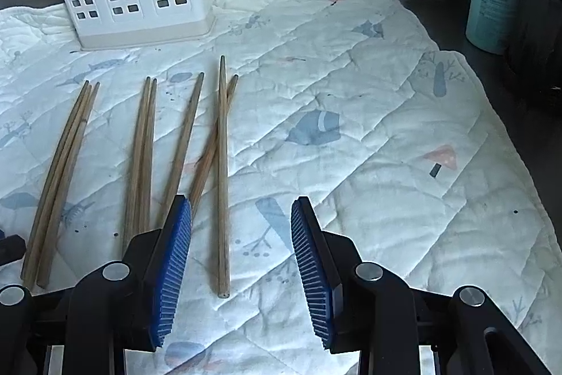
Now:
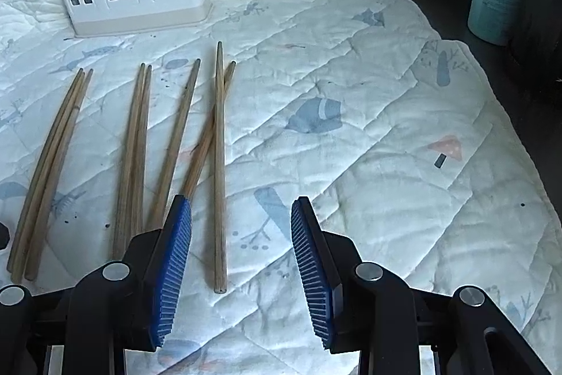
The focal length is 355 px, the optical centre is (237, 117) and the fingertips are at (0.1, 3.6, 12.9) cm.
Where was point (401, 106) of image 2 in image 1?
[398, 118]
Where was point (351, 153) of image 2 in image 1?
[348, 164]
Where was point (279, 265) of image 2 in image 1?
[279, 271]
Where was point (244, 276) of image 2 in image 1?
[246, 282]
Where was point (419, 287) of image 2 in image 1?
[417, 287]
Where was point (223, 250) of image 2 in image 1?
[226, 257]
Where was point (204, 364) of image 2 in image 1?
[208, 364]
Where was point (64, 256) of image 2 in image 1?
[74, 264]
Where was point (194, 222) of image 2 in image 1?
[198, 229]
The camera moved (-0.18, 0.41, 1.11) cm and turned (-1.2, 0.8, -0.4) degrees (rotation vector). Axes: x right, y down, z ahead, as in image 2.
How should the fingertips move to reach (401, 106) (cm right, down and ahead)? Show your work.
In image 1: (398, 118)
Lens distortion: too large to triangulate
Depth by eye ≈ 25.7 cm
Right of the camera ≈ 12.8 cm
Down from the camera ≈ -0.8 cm
From the fingertips = (right, down, depth) − fingertips = (12.8, -0.8, 25.7) − (0.1, 3.6, 12.9) = (12.7, -4.4, 12.8) cm
Between the fingers? no
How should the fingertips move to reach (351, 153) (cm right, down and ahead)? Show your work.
In image 1: (348, 164)
Lens distortion: small
Without the rotation = (348, 164) rotated by (1.2, -0.8, 0.4) degrees = (342, 157)
Parallax in x = 342 − 351 = -9 px, too small to triangulate
Depth by eye ≈ 23.2 cm
Right of the camera ≈ 7.7 cm
Down from the camera ≈ 2.5 cm
From the fingertips = (right, down, depth) − fingertips = (7.7, 2.5, 23.2) − (0.1, 3.6, 12.9) = (7.6, -1.1, 10.3) cm
Between the fingers? no
